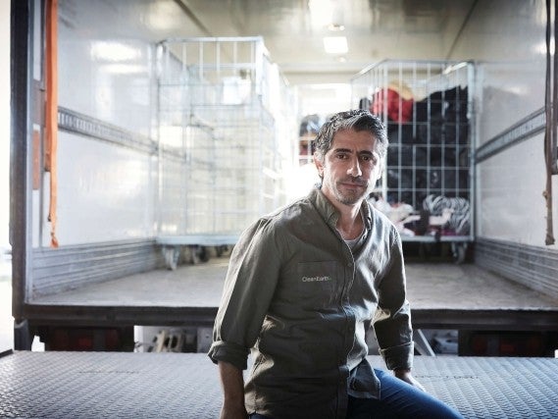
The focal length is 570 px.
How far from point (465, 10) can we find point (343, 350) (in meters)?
5.92

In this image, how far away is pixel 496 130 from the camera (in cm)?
542

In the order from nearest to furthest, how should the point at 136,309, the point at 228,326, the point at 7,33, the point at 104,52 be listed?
the point at 228,326, the point at 136,309, the point at 104,52, the point at 7,33

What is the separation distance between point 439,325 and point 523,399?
27.1 inches

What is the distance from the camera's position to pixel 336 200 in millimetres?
1958

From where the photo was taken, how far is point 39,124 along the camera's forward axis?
11.5 ft

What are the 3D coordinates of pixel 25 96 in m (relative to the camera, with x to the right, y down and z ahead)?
(-1.43, -0.64, 3.22)

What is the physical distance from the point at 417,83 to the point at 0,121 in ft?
18.1

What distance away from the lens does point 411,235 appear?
20.4 feet

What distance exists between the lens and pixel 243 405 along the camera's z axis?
171 centimetres

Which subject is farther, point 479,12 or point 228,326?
point 479,12

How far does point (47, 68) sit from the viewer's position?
11.5 feet

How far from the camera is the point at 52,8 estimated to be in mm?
3507

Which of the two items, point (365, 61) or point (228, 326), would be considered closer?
point (228, 326)

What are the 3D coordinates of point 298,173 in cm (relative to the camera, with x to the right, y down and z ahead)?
(29, -53, 824)

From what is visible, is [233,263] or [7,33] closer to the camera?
[233,263]

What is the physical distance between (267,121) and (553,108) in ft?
11.4

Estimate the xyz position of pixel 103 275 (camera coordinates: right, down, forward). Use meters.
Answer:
(-1.40, 0.52, 4.55)

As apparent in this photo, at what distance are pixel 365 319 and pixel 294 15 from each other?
18.2 ft

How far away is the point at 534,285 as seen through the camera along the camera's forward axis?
3876 millimetres

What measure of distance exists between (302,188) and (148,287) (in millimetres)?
4505

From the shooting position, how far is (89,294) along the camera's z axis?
3620 mm

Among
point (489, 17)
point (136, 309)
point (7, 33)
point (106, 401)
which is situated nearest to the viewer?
point (106, 401)
